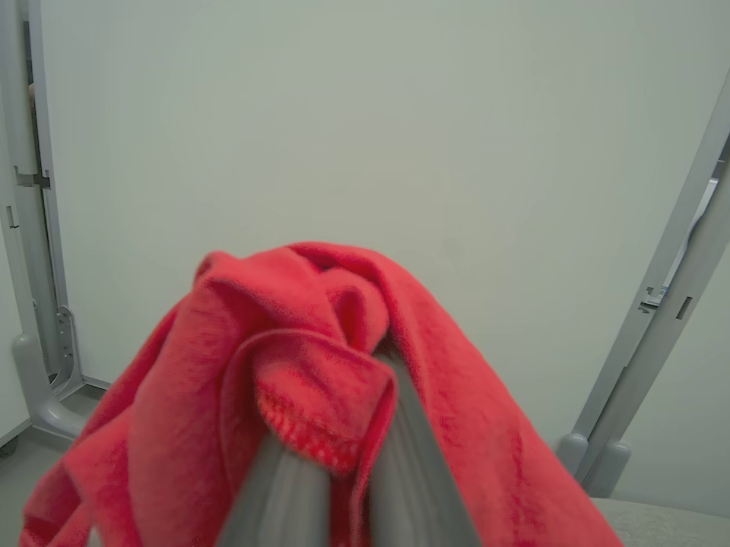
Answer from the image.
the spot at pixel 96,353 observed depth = 734mm
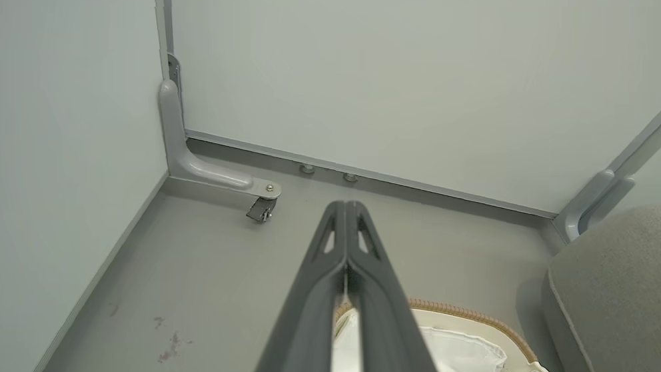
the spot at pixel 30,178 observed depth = 295mm
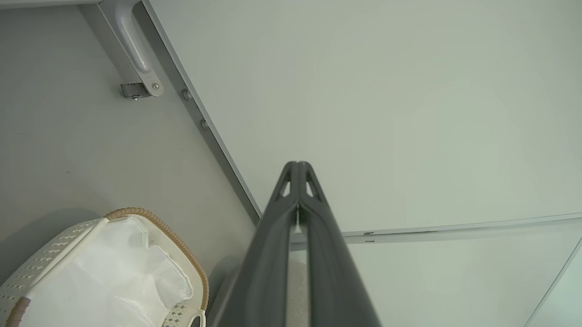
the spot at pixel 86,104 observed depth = 443mm
